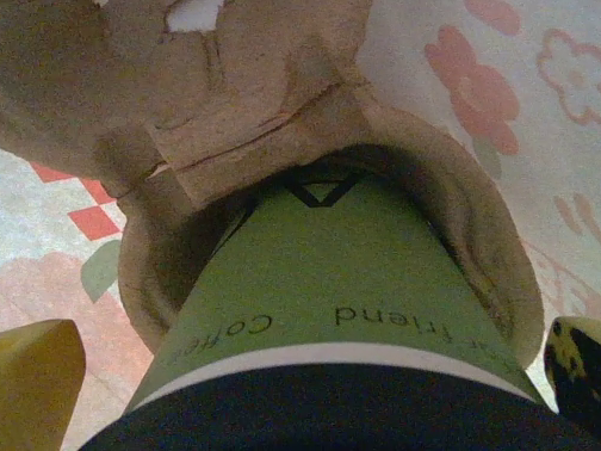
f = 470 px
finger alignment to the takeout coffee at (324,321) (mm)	right by 1 and up by 21
